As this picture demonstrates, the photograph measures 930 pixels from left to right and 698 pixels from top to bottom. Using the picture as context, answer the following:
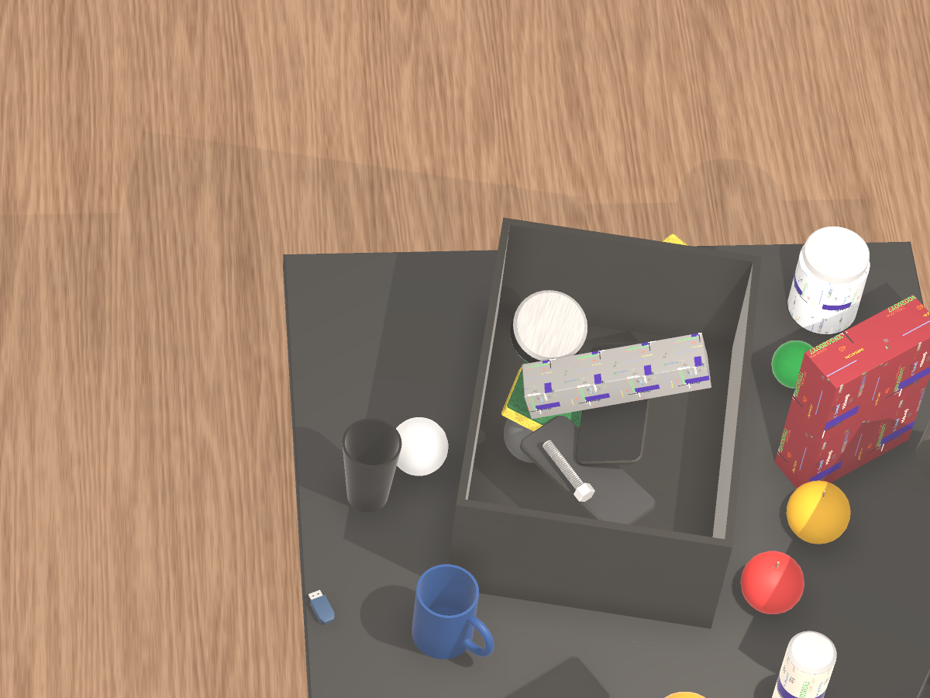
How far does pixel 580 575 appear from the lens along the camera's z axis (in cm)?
341.8

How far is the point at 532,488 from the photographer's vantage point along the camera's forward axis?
356.0 cm

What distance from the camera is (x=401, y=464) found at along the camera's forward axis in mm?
3528

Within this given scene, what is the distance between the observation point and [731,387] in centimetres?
361.2

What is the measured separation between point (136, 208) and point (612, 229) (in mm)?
700

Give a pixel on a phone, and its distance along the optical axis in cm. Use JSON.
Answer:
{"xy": [605, 480], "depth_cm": 346.1}

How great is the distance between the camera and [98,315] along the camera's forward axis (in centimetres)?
442.3

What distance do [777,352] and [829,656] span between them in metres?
0.472

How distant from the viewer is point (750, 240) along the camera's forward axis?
15.052ft

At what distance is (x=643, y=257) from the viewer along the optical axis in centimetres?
358.5

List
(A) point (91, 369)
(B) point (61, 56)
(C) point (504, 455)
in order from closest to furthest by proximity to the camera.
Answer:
(C) point (504, 455), (A) point (91, 369), (B) point (61, 56)

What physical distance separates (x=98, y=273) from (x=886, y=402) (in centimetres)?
138.9

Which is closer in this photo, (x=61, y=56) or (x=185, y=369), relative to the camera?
(x=185, y=369)

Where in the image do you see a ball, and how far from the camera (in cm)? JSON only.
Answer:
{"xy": [789, 361], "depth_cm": 363.3}

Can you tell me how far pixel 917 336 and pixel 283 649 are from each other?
108.2 centimetres

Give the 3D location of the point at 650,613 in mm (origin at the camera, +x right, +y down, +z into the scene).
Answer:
(207, 295, 3463)

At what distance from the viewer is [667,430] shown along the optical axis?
142.56 inches

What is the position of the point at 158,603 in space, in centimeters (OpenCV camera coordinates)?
(-40.9, 34.0, 415.2)

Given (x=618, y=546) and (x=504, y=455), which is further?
(x=504, y=455)
